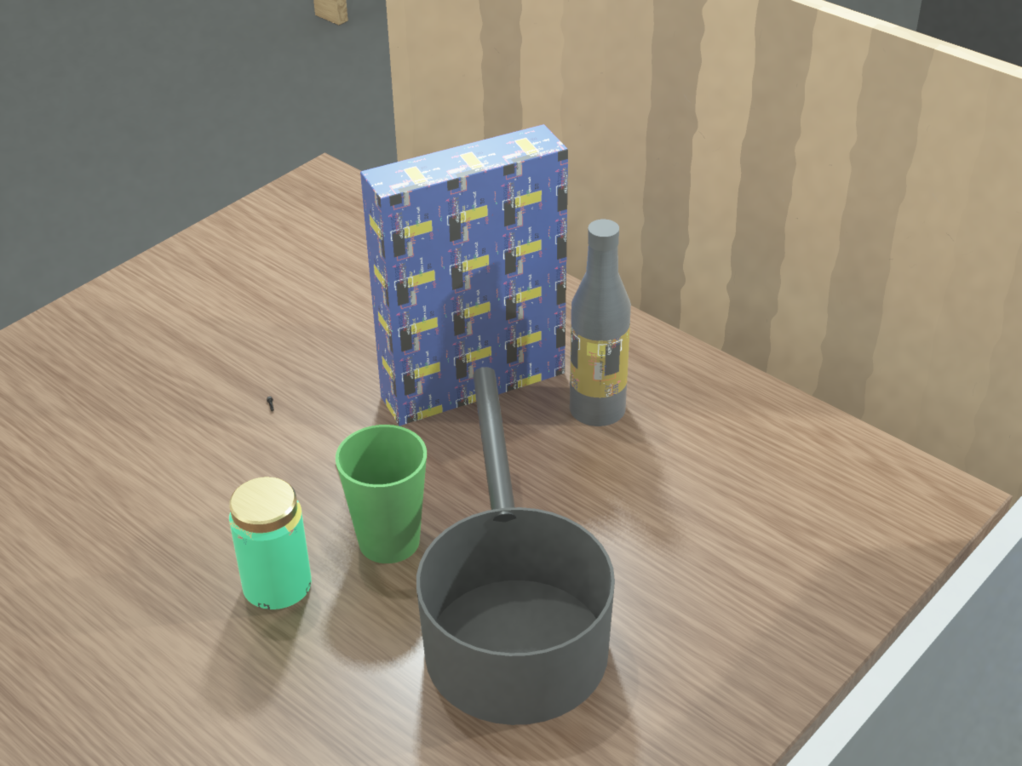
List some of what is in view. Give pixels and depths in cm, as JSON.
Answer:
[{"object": "pot", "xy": [513, 599], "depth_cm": 136.0}, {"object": "bottle", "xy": [599, 333], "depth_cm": 146.6}]

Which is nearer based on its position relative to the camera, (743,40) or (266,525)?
(266,525)

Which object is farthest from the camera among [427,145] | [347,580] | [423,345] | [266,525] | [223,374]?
[427,145]

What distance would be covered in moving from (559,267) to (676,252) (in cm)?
34.2

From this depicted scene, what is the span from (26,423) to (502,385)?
1.665ft

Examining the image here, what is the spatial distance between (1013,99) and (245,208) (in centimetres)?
94.3

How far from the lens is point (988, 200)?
4.851 feet

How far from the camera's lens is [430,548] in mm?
1286

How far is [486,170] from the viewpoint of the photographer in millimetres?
1402

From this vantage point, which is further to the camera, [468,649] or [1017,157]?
[1017,157]

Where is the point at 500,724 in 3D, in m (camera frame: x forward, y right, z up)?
(1.258, -0.009, -0.293)

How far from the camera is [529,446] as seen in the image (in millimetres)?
1525

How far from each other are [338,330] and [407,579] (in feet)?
1.288

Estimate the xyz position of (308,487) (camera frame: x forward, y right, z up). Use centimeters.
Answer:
(148.3, -20.4, -10.5)

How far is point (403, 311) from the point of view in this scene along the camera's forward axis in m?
1.460

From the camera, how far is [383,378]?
5.091 ft

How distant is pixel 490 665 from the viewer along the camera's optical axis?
120.7 cm

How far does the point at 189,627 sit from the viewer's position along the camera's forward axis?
1.344 m
